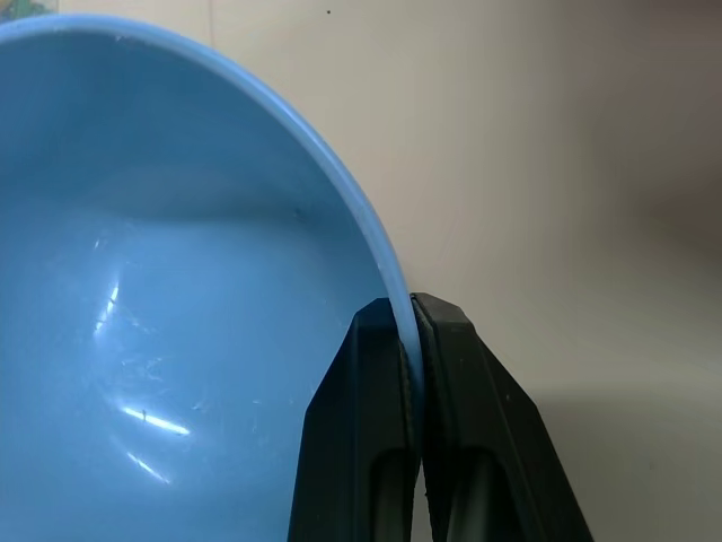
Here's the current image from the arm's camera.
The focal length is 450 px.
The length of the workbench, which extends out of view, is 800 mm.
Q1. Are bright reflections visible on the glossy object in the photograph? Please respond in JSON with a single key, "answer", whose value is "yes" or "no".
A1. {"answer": "yes"}

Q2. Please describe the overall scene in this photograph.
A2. A black two-fingered gripper is positioned with its jaws on either side of the rim of a glossy blue bowl. The bowl, which is only partly in view, occupies the left side of the picture and shows several bright reflections on its interior. The surface beneath is pale, with soft shadows towards the right.

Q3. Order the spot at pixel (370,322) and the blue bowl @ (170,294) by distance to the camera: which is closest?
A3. the spot at pixel (370,322)

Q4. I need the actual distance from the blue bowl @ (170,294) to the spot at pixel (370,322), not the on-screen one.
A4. 0.078 metres

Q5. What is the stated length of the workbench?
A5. The stated length of the workbench is 800 mm.

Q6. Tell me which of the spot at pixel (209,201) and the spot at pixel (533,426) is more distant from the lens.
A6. the spot at pixel (209,201)

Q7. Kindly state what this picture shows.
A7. The picture shows a black gripper with its jaws around the rim of a blue bowl above a pale surface.

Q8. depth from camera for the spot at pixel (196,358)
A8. 0.129 metres

